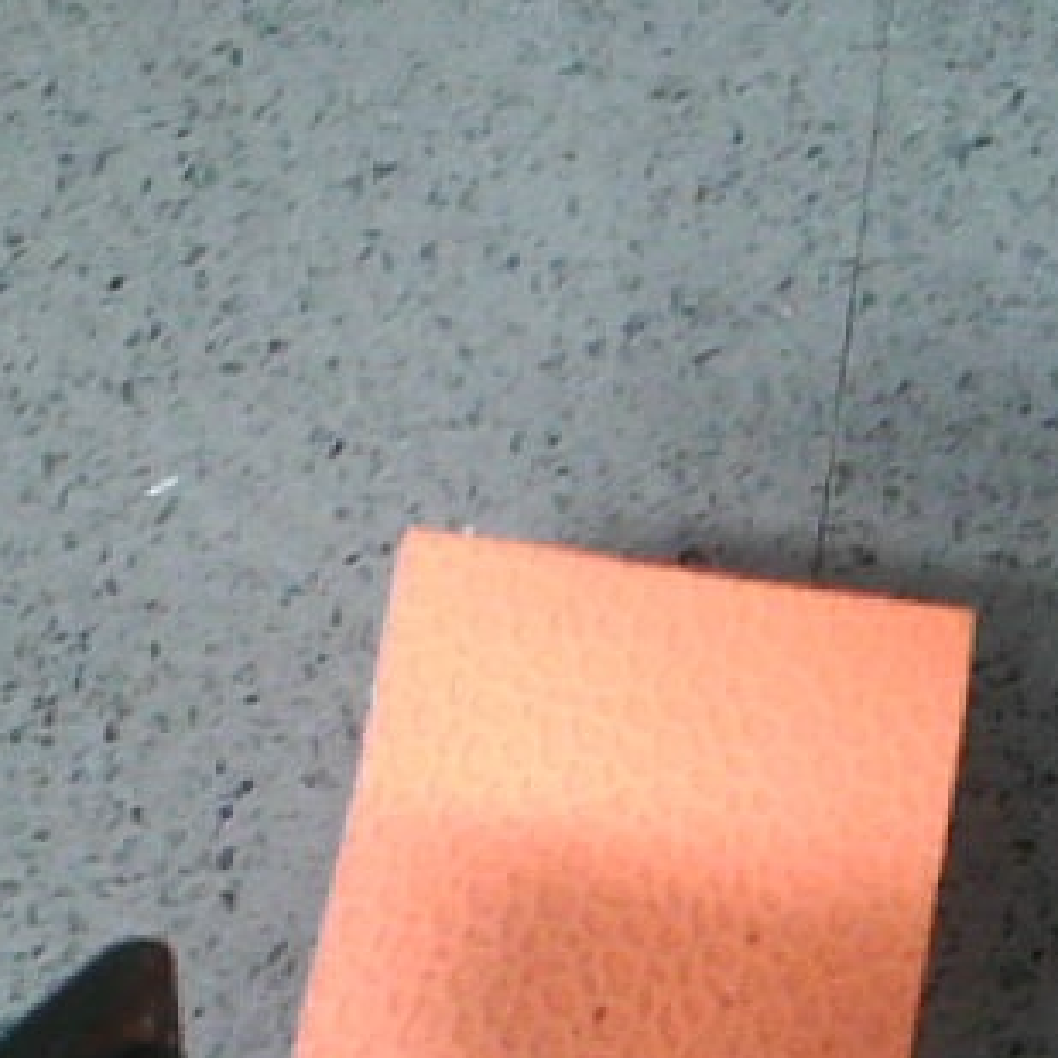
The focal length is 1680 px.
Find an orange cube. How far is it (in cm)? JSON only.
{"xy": [638, 895], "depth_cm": 16.8}
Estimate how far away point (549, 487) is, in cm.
24.2
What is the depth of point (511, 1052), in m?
0.165
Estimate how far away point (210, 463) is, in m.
0.245
